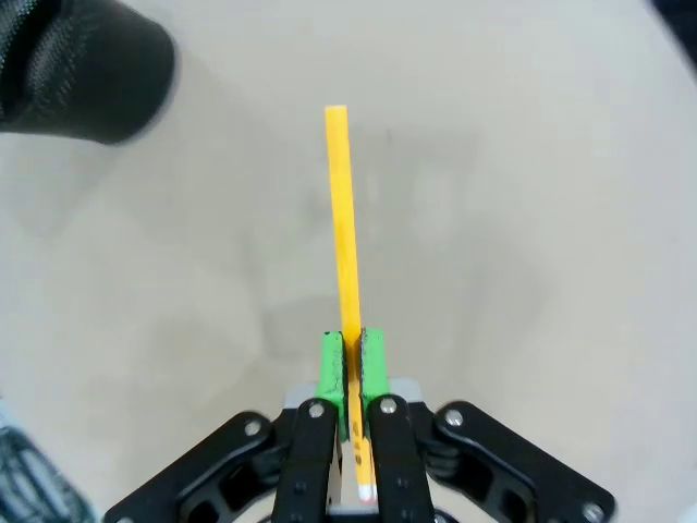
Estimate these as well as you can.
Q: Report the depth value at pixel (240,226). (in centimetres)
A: 20.7 cm
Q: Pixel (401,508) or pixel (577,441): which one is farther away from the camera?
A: pixel (577,441)
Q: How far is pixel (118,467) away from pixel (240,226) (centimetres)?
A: 22.5 cm
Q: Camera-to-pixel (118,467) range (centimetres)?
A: 24.8 cm
